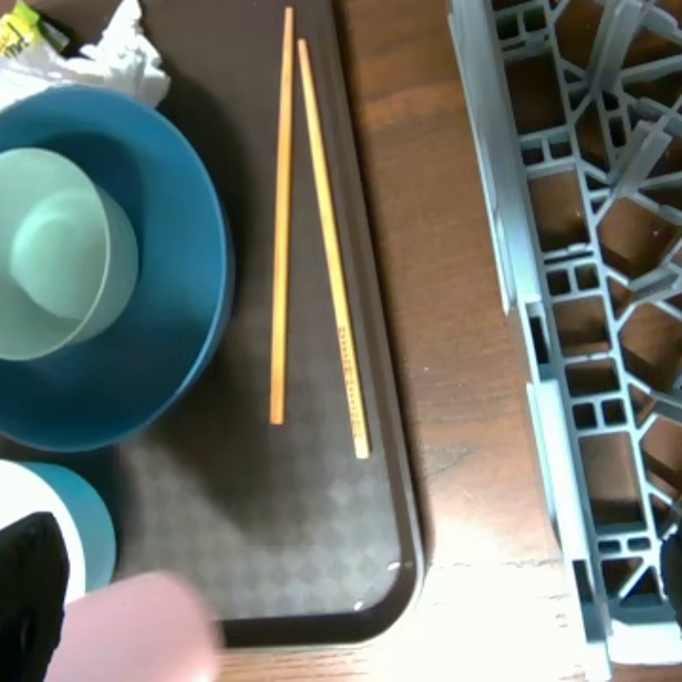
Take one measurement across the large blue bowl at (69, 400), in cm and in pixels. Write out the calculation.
Actual size ≈ 19.9 cm
Opposite edges: (77, 88), (77, 449)
Size in pixels = 449 - 88 = 361 px
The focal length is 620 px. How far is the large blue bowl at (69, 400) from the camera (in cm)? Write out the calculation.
Depth = focal length * actual size / size in pixels = 620 * 19.9 / 361 = 34.2 cm
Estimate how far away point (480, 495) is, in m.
0.324
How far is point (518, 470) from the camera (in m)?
0.320
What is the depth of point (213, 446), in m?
0.363
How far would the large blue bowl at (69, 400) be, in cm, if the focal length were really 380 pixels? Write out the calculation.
Depth = focal length * actual size / size in pixels = 380 * 19.9 / 361 = 20.9 cm
